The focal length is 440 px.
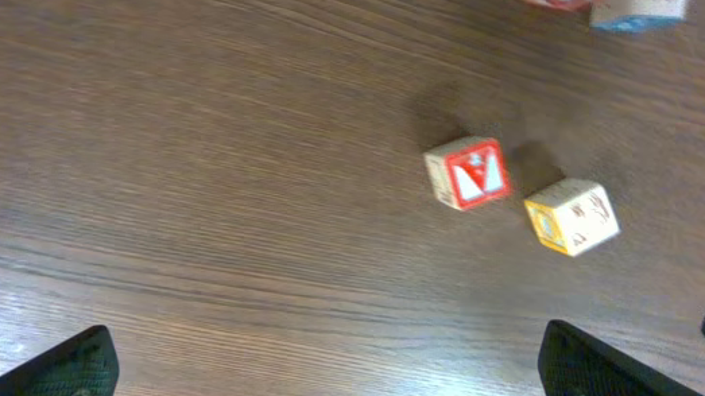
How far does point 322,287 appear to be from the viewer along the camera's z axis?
0.26 meters

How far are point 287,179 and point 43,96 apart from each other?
0.13 meters

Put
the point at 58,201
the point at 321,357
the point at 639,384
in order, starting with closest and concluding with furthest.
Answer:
the point at 639,384 → the point at 58,201 → the point at 321,357

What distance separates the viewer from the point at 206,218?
0.787 ft

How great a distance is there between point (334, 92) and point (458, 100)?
0.233ft

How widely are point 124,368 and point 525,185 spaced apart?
0.846 feet

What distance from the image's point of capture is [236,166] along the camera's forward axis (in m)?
0.24

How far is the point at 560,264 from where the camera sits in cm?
27.8

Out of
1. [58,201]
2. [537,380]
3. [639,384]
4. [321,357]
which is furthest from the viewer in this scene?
[537,380]

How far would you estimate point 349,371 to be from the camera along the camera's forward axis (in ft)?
0.88

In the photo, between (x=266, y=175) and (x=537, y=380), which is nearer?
(x=266, y=175)

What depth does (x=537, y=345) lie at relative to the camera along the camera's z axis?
0.933 ft

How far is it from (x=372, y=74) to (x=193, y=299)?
16.2 cm

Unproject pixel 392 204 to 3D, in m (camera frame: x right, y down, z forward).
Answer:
(0.023, 0.003, 0.255)

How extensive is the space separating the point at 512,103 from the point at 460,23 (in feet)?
0.18

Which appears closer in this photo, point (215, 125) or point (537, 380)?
point (215, 125)

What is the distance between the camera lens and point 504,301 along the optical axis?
0.905ft

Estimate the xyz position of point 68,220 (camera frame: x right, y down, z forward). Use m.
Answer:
(-0.154, 0.012, 0.228)

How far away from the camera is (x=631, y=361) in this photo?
0.07 m

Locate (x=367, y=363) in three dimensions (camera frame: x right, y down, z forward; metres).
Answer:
(0.009, 0.101, 0.268)

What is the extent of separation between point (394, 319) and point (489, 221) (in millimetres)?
82

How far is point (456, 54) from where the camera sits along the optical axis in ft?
0.81

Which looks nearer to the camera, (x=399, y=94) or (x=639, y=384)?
(x=639, y=384)
